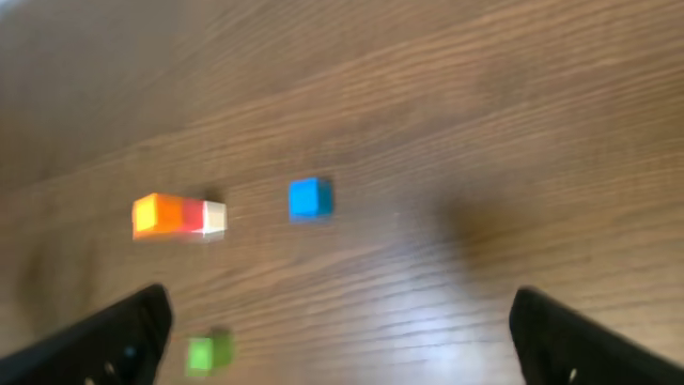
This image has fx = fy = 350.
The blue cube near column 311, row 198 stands twenty-eight millimetres high.
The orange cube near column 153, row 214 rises seventy-seven millimetres from the table.
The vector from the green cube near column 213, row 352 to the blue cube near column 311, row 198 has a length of one hundred sixty-seven millimetres.
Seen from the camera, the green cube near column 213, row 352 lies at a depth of three hundred eight millimetres.
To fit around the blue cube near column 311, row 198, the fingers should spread thirty-four millimetres.
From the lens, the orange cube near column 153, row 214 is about two hundred eighty-one millimetres away.
